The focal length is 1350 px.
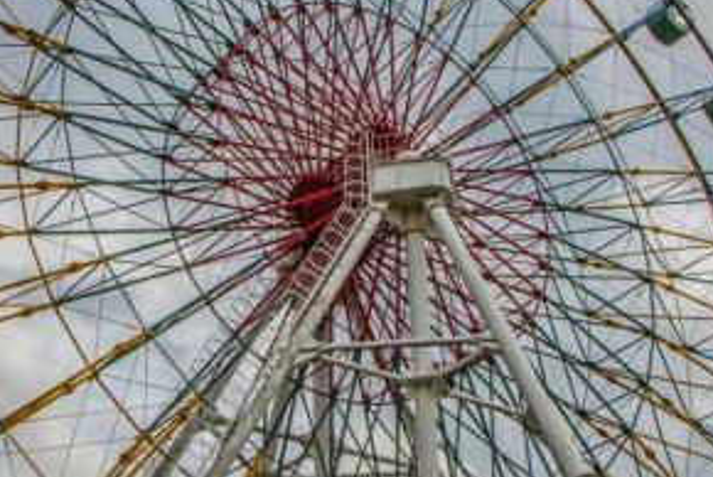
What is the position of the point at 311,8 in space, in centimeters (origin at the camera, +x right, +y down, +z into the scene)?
(-85, -428, 2505)

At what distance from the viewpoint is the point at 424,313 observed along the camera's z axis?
19780mm

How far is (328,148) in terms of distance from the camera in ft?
77.4

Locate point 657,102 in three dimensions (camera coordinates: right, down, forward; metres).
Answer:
(5.93, -2.70, 26.95)

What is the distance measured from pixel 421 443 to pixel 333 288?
2.61 m

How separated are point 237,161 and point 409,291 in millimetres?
5129

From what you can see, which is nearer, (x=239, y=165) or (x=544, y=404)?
(x=544, y=404)

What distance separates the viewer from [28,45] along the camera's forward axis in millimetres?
21963

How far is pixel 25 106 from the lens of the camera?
22.0 meters

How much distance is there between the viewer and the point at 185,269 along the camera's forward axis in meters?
23.8

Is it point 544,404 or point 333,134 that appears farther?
point 333,134

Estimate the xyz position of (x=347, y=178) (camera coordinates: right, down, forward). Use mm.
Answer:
(-145, -1003, 22457)

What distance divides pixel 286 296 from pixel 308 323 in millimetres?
2011

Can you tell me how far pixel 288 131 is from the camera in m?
23.8

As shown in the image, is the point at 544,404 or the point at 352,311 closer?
the point at 544,404

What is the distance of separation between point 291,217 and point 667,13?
29.4 feet

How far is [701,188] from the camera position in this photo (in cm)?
2758

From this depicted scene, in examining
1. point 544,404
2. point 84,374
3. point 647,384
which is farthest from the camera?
point 647,384

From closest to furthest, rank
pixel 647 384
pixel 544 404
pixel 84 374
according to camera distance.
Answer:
pixel 544 404, pixel 84 374, pixel 647 384

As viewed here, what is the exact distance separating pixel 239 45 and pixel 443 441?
8535mm

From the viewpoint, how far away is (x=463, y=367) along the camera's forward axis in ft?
61.7

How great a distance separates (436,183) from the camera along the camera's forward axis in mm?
20872

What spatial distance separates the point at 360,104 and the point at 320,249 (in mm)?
3774
